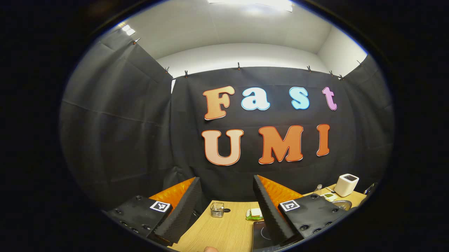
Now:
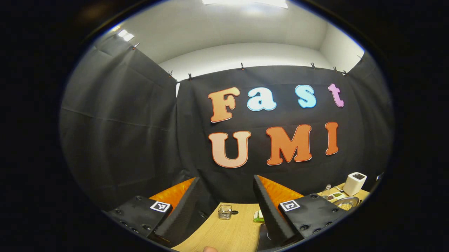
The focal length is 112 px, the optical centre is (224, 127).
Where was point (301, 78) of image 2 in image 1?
[296, 80]
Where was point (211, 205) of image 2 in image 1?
[202, 203]
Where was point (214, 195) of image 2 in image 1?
[205, 192]
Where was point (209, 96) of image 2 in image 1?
[204, 93]
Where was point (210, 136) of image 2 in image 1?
[203, 133]
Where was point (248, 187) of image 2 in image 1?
[240, 185]
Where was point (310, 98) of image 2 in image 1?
[304, 100]
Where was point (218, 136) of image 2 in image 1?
[211, 133]
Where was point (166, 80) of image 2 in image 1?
[162, 76]
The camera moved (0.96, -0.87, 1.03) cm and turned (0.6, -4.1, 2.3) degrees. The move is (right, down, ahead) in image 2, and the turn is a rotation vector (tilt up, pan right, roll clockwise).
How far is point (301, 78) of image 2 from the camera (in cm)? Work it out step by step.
Match in image 1: (296, 80)
Lens distortion: too large to triangulate
Depth ≈ 71.3 cm
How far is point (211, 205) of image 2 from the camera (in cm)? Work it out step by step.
Match in image 1: (202, 203)
Lens distortion: too large to triangulate
Depth ≈ 76.4 cm
